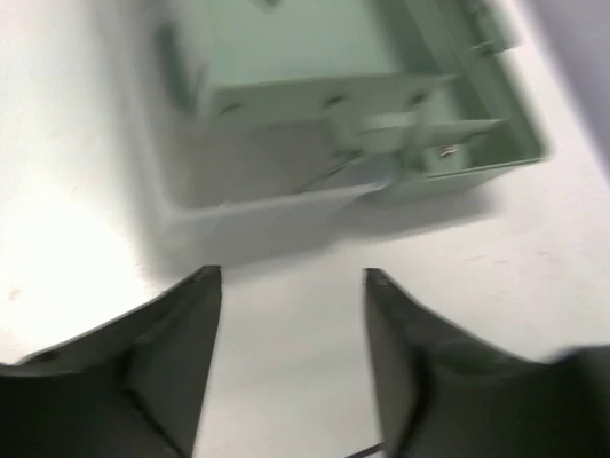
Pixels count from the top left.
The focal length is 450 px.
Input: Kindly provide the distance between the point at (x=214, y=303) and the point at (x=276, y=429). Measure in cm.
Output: roughly 30.7 centimetres
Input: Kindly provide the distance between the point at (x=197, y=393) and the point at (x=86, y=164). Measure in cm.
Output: roughly 36.6 centimetres
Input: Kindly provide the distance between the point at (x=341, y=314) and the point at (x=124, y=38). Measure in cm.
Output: roughly 37.9 centimetres
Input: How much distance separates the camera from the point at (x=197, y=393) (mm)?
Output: roughly 122 millimetres
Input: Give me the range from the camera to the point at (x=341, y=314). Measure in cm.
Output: roughly 46.9 centimetres
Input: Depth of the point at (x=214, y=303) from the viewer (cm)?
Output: roughly 14.1 centimetres
